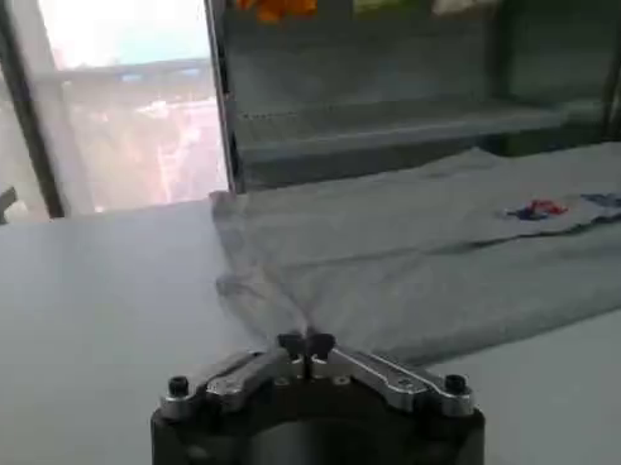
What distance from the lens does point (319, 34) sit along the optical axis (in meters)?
1.305

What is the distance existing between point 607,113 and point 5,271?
4.260 feet

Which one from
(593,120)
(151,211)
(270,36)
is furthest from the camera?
(270,36)

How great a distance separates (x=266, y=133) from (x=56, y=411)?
1.006 meters

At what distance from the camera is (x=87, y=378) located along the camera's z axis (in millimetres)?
230

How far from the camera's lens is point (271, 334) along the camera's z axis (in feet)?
0.857

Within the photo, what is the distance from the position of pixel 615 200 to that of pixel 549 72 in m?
0.989

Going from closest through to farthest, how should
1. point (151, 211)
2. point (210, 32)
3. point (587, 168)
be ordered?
point (151, 211) → point (587, 168) → point (210, 32)

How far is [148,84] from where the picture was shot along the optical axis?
144.1 centimetres

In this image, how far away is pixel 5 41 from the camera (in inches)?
51.73

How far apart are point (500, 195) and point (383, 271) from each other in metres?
0.207

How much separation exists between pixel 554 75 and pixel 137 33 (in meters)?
1.303

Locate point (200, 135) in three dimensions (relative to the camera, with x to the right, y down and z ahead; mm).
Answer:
(-412, -361, 1534)

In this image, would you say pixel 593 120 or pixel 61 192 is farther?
pixel 61 192

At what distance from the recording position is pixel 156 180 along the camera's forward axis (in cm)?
157.4

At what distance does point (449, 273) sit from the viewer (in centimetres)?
32.2

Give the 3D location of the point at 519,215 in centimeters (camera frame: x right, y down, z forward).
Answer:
(19.7, -1.6, 41.0)

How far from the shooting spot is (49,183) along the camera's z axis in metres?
1.506

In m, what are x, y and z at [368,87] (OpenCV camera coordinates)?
(0.190, -0.479, 1.404)

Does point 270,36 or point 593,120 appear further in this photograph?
point 270,36

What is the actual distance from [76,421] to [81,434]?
0.010 m

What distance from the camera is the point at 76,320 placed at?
0.282 m

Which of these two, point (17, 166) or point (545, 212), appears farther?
point (17, 166)
